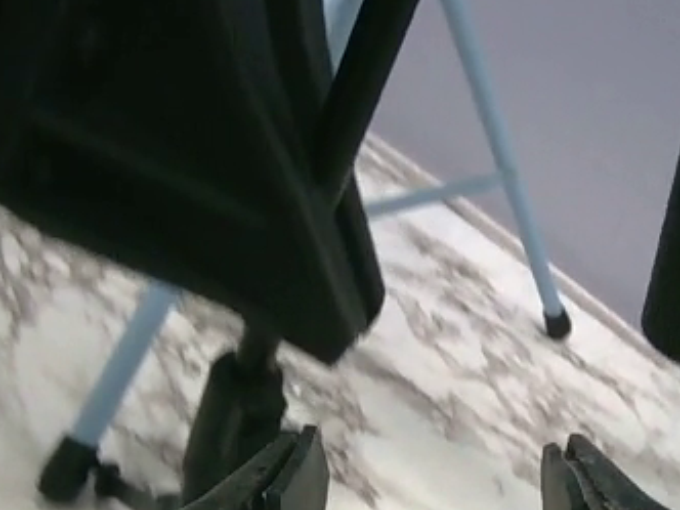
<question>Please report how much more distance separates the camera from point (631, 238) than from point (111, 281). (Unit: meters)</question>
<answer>0.168</answer>
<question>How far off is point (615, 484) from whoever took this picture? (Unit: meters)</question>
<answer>0.106</answer>
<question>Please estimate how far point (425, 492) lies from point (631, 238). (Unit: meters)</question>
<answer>0.349</answer>
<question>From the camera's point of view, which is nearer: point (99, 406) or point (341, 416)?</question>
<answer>point (99, 406)</answer>
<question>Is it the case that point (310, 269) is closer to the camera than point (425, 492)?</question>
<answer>yes</answer>
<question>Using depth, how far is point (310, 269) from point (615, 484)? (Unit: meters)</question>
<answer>0.086</answer>
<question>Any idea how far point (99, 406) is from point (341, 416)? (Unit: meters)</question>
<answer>0.147</answer>
